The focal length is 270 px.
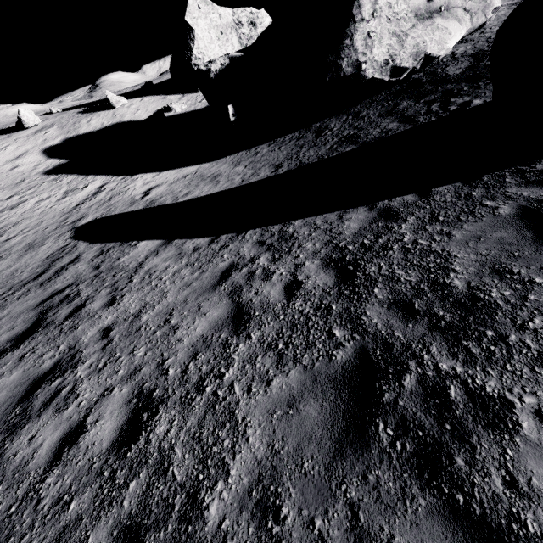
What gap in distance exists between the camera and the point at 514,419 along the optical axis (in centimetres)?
243

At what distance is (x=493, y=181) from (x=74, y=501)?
8.83 meters

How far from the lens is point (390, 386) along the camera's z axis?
3.05 m

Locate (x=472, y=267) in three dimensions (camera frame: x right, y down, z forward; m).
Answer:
(3.01, -0.06, 4.07)

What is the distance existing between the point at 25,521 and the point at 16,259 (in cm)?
1209

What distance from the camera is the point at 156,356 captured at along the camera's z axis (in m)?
4.76

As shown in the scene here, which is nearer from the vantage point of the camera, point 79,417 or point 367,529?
point 367,529

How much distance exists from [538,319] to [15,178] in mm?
30440

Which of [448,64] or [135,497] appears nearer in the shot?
[135,497]

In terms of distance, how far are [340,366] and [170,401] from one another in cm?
246

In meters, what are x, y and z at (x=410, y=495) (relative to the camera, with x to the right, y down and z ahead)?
(1.15, 1.85, 2.25)

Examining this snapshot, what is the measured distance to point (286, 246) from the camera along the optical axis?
21.8 ft

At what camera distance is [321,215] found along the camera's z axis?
7.38 meters

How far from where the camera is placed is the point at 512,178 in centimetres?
566

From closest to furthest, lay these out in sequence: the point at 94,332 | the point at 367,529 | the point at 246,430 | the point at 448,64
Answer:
the point at 367,529 → the point at 246,430 → the point at 94,332 → the point at 448,64

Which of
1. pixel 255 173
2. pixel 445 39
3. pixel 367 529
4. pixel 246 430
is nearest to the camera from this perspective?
pixel 367 529

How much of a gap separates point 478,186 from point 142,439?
25.4ft

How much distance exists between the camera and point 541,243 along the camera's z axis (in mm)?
3980

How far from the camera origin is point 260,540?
7.63 ft

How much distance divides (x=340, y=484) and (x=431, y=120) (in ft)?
39.3

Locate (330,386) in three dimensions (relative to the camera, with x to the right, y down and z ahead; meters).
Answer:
(0.72, 1.40, 3.30)

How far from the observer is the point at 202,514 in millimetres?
2615

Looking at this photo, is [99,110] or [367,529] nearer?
[367,529]
